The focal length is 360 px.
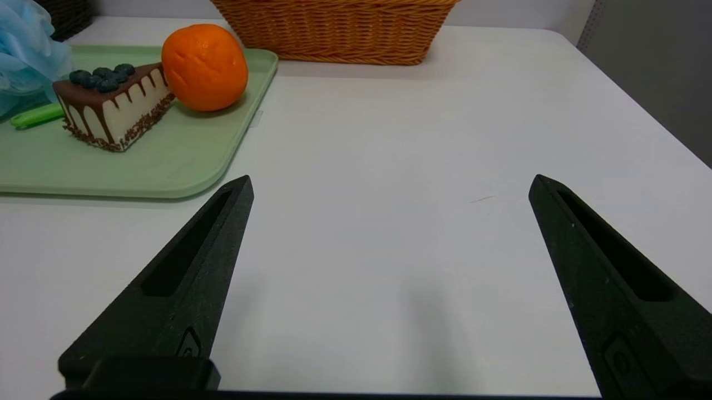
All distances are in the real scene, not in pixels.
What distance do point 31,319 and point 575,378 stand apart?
281mm

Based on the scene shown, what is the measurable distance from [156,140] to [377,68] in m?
0.262

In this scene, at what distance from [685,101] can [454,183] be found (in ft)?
2.055

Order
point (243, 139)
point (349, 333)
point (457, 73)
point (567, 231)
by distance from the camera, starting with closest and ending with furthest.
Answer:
point (567, 231), point (349, 333), point (243, 139), point (457, 73)

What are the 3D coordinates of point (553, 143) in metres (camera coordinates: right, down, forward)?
(0.176, -0.053, 0.325)

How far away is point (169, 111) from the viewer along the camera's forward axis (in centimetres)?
34.9

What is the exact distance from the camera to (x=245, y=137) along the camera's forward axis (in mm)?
323

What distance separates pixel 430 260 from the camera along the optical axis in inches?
8.83

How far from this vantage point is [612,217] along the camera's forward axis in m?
0.257

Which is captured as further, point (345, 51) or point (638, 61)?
point (638, 61)

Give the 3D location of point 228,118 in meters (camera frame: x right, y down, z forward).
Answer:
(-0.124, -0.080, 0.343)

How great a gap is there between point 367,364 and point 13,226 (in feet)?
0.824

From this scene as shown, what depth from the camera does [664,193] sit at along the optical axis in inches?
10.87

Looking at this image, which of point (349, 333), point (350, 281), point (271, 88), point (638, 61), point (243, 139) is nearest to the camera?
point (349, 333)

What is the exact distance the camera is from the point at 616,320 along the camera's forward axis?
0.245ft

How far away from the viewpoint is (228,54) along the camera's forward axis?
31.6cm

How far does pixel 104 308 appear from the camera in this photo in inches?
7.66

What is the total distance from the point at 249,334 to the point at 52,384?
90 millimetres

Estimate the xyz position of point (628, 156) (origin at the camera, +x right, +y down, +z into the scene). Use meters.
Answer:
(0.235, -0.040, 0.312)

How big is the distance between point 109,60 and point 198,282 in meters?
0.489

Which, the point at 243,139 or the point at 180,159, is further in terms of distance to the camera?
the point at 243,139

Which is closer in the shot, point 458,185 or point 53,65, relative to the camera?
point 458,185

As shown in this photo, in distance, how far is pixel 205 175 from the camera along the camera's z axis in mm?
280
